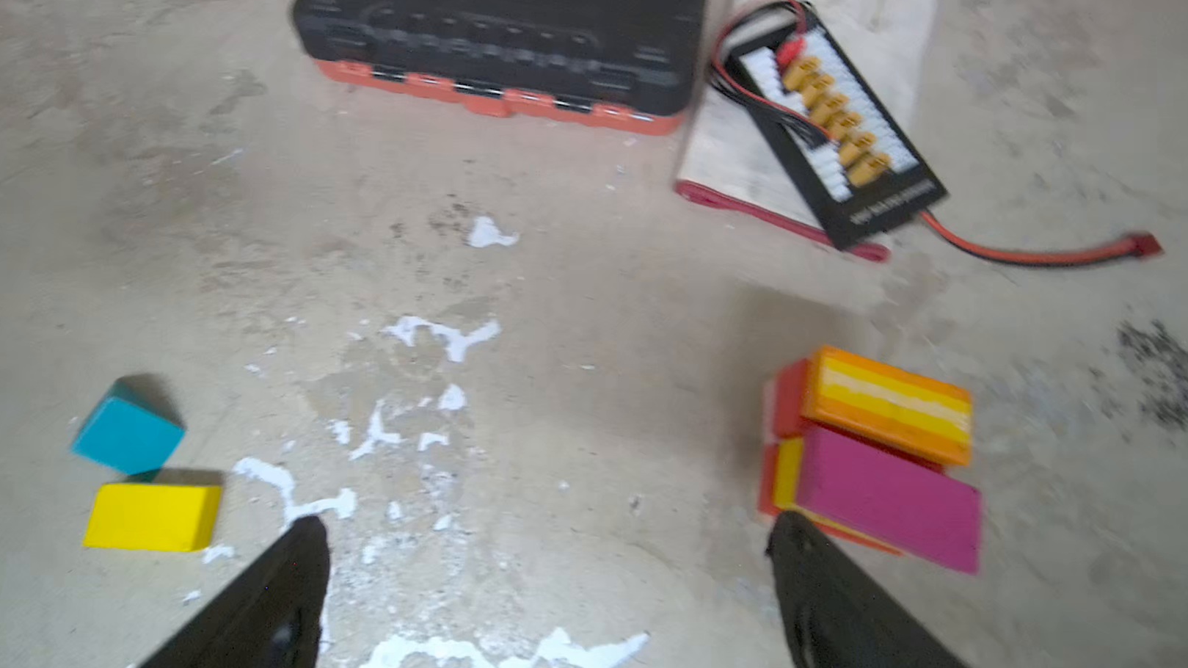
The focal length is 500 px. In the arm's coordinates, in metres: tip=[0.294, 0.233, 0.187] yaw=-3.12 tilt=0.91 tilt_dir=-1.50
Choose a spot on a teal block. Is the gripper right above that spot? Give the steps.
Teal block: pixel (128, 437)
Spot straight below the gripper: (561, 522)
Gap right in the image ≈ -0.229 m
Gap up in the image ≈ 0.039 m
Image right, in the arm's axes = (cos(yaw), sin(yaw)) = (cos(-3.12), sin(-3.12)) = (-1.000, -0.022)
Image up, in the arm's axes = (-sin(yaw), cos(yaw)) = (0.022, -1.000)
Move = gap right × image right + gap up × image up = -0.229 × (-1.000, -0.022) + 0.039 × (0.022, -1.000) = (0.230, -0.034) m
New position = tip + move = (0.294, 0.233) + (0.230, -0.034) = (0.524, 0.199) m
Distance to move = √(0.230² + (-0.034)²) = 0.232 m
Lined up (within 0.02 m)? 0.232 ≥ 0.02, so no
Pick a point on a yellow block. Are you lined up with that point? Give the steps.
Yellow block: pixel (143, 516)
Spot straight below the gripper: (561, 522)
Gap right in the image ≈ -0.211 m
Gap up in the image ≈ 0.004 m
Image right, in the arm's axes = (cos(yaw), sin(yaw)) = (cos(-3.12), sin(-3.12)) = (-1.000, -0.022)
Image up, in the arm's axes = (-sin(yaw), cos(yaw)) = (0.022, -1.000)
Move = gap right × image right + gap up × image up = -0.211 × (-1.000, -0.022) + 0.004 × (0.022, -1.000) = (0.211, 0.001) m
New position = tip + move = (0.294, 0.233) + (0.211, 0.001) = (0.505, 0.234) m
Distance to move = √(0.211² + 0.001²) = 0.211 m
Lined up (within 0.02 m)? 0.211 ≥ 0.02, so no
